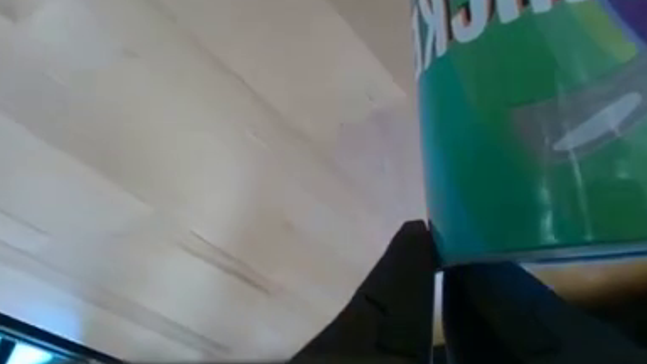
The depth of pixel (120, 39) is 0.194 meters.
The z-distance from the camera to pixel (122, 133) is 0.234 meters.
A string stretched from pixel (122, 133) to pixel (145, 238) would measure 0.083 meters.
